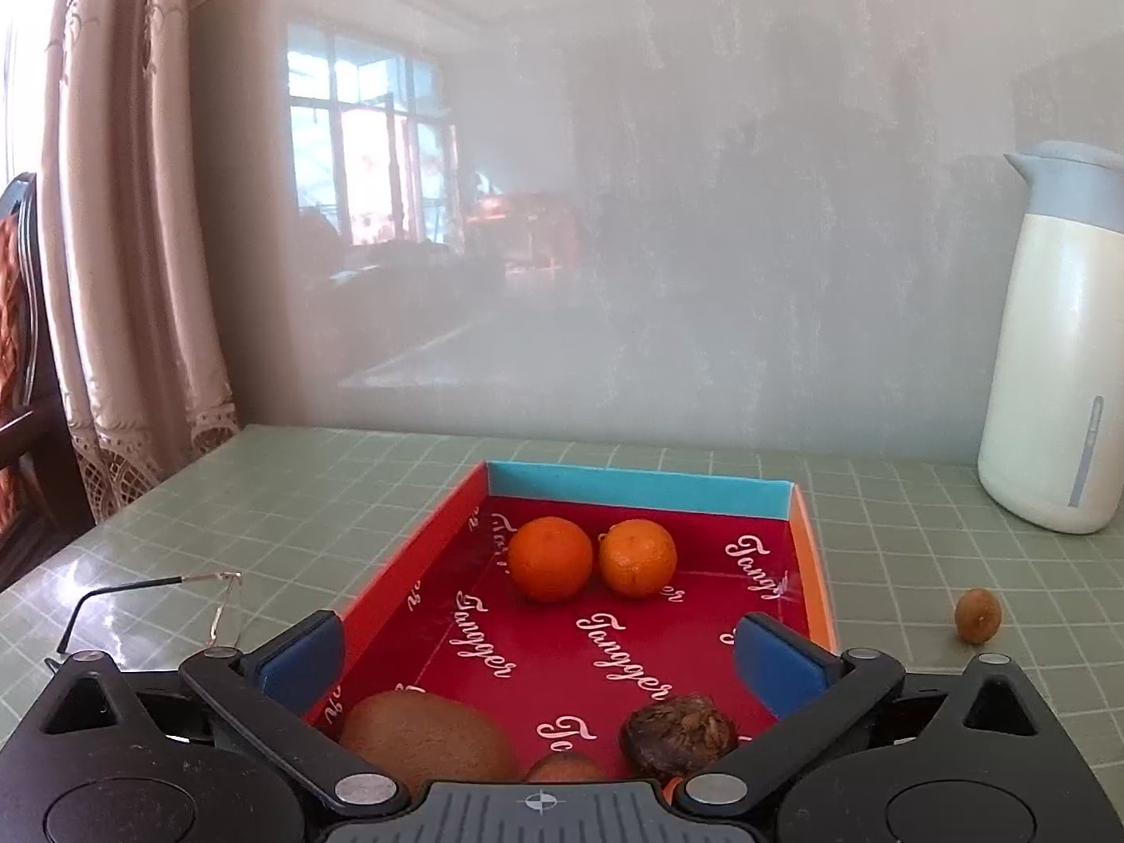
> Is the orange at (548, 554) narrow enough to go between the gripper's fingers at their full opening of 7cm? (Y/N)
Y
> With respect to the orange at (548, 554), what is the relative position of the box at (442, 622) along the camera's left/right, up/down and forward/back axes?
5.1cm to the left, 3.4cm down, 0.2cm forward
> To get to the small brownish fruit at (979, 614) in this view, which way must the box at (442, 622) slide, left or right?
right
